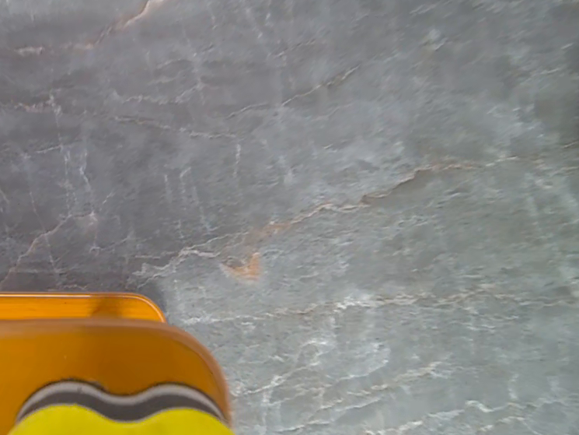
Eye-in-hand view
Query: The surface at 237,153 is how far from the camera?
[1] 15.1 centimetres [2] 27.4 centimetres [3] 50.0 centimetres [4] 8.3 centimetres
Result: [2]
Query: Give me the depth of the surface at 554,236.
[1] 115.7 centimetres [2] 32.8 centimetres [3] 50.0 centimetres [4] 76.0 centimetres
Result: [2]
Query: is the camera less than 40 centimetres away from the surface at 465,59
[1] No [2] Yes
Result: [2]
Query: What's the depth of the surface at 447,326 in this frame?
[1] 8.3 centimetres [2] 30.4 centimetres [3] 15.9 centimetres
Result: [2]
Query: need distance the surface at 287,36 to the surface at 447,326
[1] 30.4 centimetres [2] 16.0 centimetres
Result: [2]
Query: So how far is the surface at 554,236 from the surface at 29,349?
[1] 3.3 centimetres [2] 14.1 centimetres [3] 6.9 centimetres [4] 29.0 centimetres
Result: [4]
